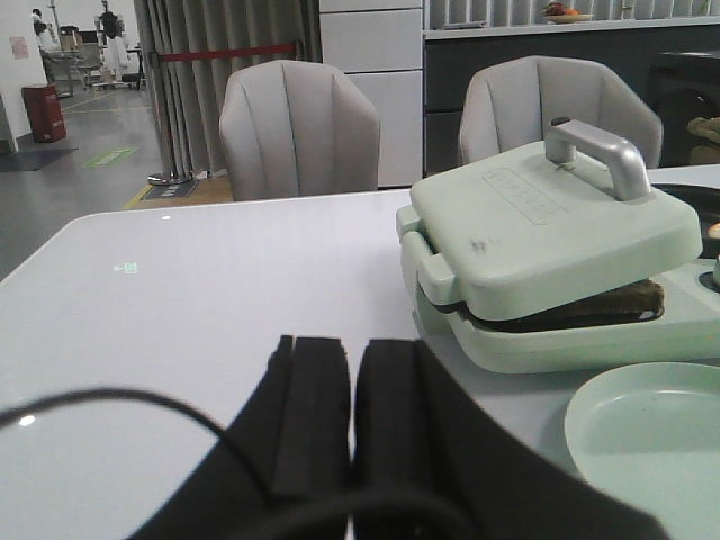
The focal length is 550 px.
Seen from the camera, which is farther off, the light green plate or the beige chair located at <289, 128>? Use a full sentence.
Of the light green plate and the beige chair located at <289, 128>, the more remote from the camera is the beige chair.
